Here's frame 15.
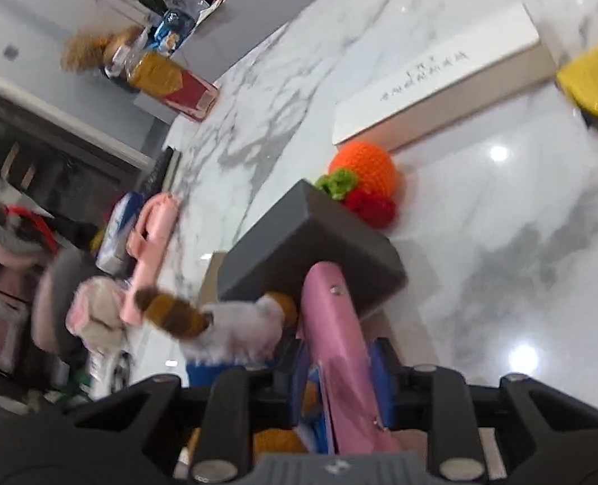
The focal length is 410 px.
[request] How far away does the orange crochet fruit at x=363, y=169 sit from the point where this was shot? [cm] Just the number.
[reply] 24.7
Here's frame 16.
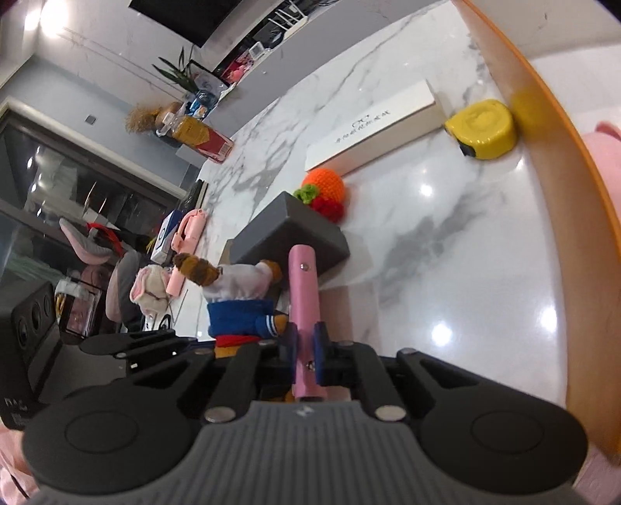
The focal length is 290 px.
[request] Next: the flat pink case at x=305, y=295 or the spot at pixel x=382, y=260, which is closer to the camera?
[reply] flat pink case at x=305, y=295
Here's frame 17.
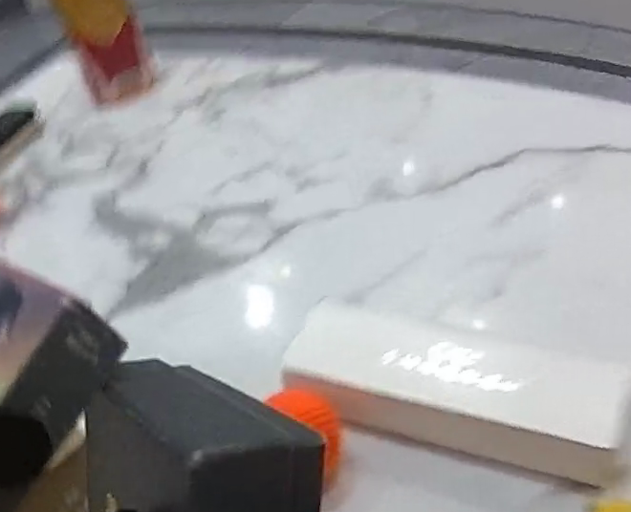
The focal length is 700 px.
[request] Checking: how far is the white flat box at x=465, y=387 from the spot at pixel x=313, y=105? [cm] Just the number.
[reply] 34.5
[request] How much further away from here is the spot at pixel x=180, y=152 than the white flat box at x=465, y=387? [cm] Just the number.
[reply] 26.4
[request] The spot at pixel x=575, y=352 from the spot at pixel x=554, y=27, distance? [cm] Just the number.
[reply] 148.7
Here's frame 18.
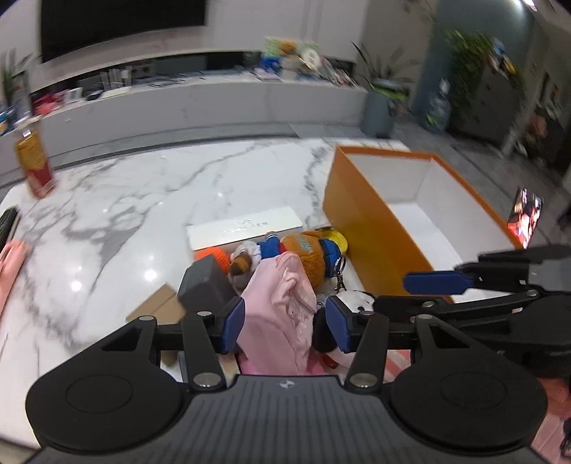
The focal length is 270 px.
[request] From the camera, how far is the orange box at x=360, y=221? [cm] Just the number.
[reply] 34.4
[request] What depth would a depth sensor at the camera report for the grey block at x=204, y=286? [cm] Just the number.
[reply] 20.6
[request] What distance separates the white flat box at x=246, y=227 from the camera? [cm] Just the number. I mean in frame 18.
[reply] 36.3
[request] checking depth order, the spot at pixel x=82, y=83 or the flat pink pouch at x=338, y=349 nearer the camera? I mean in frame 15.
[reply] flat pink pouch at x=338, y=349
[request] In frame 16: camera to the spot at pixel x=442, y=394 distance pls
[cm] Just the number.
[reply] 6.2
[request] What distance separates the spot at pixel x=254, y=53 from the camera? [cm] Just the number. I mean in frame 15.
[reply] 62.3
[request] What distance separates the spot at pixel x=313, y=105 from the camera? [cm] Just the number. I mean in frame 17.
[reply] 59.2
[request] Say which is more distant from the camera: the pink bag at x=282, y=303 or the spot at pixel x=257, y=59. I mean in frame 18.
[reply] spot at pixel x=257, y=59
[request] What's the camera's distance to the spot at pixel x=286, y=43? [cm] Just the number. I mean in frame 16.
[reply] 140.1
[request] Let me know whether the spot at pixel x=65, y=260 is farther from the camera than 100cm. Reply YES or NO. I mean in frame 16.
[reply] YES
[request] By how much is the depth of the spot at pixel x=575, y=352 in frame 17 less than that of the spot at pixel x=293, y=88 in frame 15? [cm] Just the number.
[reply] 10.6
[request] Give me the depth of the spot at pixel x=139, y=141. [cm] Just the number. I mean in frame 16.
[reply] 233.3
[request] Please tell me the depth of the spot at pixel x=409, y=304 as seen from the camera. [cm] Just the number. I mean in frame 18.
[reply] 15.4
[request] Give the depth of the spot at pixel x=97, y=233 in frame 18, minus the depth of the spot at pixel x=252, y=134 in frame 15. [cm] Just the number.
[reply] -12.6
